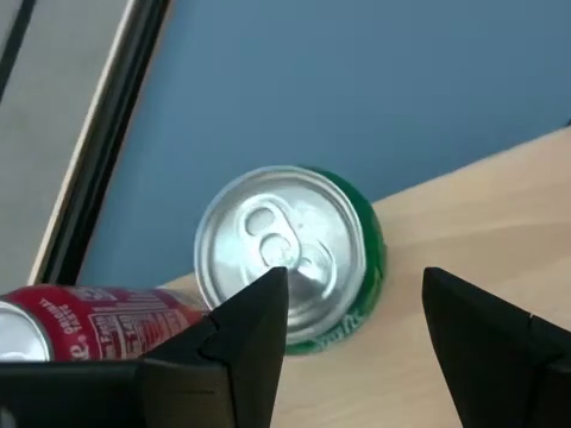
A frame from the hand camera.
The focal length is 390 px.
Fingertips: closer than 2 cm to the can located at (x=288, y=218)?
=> No
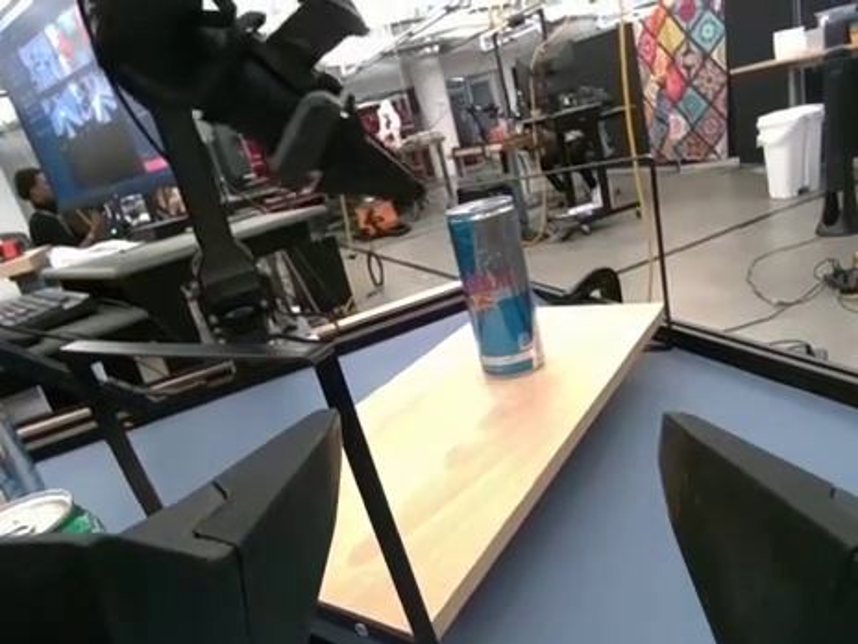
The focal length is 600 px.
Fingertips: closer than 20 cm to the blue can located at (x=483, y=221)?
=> No
